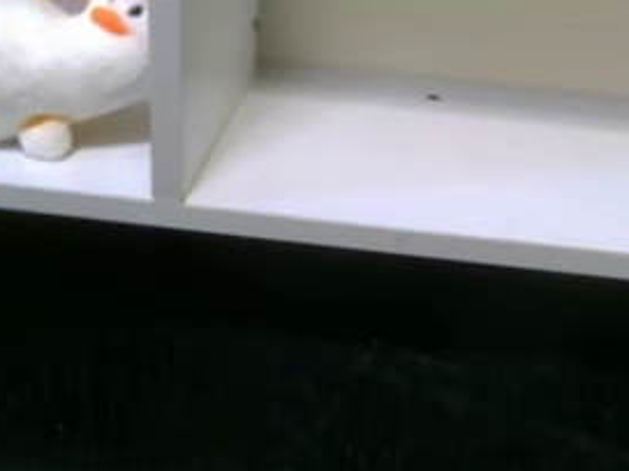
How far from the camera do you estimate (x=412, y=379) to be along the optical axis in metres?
0.35

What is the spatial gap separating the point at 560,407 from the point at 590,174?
0.12 metres

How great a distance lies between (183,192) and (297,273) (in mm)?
118

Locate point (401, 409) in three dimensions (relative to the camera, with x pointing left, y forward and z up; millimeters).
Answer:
(-38, 333, -76)

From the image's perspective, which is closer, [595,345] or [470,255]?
[470,255]

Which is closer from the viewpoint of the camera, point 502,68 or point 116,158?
point 116,158

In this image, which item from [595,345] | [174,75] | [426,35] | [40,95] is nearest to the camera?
[174,75]

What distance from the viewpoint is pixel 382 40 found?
0.47m

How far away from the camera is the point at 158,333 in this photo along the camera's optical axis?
36.5 cm

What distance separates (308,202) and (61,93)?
0.371ft

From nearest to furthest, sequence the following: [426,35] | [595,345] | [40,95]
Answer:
[40,95], [595,345], [426,35]

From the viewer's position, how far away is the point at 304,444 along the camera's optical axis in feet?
1.03

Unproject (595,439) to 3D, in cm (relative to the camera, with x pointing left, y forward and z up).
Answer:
(-12.0, 32.2, -8.7)

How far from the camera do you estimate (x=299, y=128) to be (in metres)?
0.39

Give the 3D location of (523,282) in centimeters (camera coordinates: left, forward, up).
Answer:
(-11.4, 40.7, -2.5)

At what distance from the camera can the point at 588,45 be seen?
18.25 inches

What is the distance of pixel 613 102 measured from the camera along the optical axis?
464 millimetres

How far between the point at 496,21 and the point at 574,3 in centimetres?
4.8

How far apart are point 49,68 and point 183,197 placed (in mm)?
77

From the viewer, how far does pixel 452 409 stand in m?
0.33

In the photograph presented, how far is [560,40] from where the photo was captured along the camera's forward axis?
463mm

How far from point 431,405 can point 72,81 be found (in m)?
0.21

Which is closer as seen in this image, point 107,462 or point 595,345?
point 107,462
